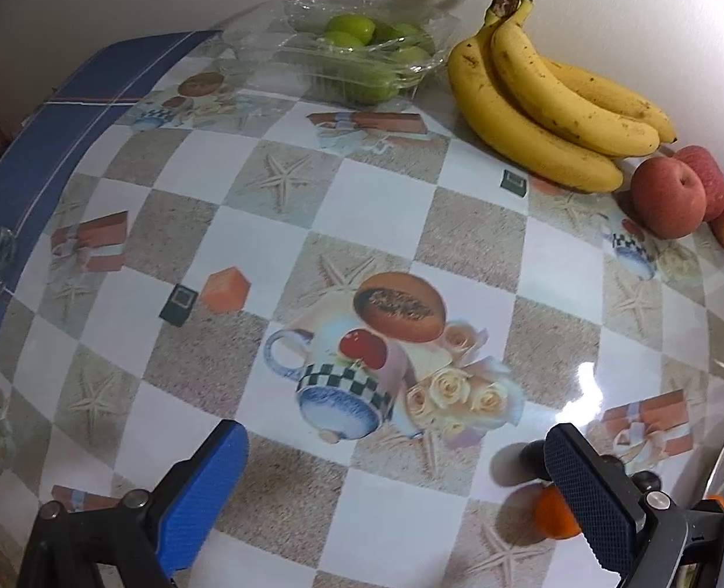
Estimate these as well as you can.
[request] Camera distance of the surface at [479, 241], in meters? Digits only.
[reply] 0.214
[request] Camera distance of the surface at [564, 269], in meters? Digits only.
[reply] 0.208
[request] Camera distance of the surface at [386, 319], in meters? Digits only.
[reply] 0.196
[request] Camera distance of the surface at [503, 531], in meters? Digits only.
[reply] 0.151
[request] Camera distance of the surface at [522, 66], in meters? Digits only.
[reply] 0.197
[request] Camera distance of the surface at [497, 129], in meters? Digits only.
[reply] 0.227
